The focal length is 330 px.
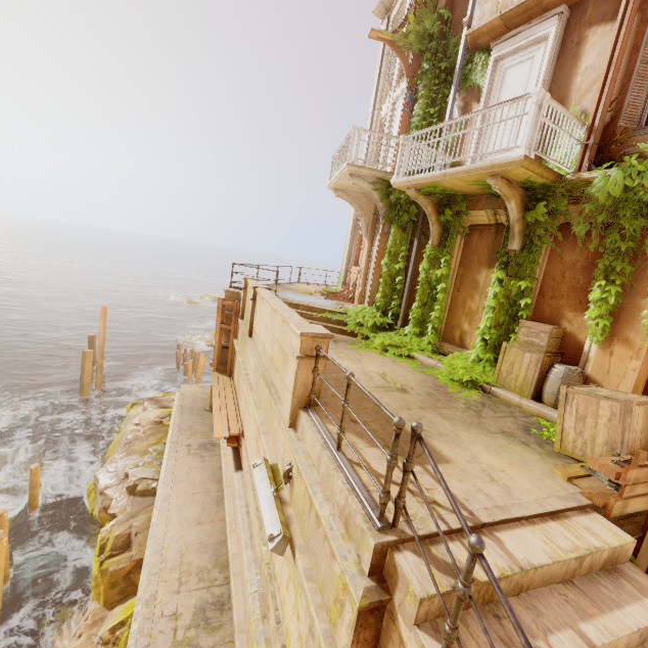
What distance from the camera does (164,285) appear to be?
6928 cm

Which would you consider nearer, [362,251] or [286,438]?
[286,438]

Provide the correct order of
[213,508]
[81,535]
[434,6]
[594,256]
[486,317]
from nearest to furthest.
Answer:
[594,256], [486,317], [213,508], [434,6], [81,535]

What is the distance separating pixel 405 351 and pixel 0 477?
15.6m

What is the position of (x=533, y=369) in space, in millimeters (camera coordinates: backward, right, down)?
(-6606, 4211, 919)

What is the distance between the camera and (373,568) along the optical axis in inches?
111

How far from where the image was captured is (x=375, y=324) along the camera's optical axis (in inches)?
417

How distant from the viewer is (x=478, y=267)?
8621mm

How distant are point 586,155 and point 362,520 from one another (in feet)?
25.5

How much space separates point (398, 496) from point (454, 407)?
140 inches

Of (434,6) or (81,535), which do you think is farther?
(81,535)

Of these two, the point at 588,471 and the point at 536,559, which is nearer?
the point at 536,559

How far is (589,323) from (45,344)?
3578cm

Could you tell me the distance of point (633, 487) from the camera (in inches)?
144

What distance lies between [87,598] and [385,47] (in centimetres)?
2264

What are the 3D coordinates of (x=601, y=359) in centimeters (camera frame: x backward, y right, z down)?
(-606, 513, 65)

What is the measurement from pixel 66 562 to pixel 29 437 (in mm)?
8331

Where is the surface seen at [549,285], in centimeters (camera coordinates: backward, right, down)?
(-716, 492, -83)

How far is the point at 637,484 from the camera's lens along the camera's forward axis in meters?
3.68

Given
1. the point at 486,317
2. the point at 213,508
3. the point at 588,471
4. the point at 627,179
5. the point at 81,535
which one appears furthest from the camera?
the point at 81,535

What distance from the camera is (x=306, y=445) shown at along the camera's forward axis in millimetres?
4556

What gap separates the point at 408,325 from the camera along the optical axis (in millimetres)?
10291

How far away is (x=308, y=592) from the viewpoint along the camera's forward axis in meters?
3.45
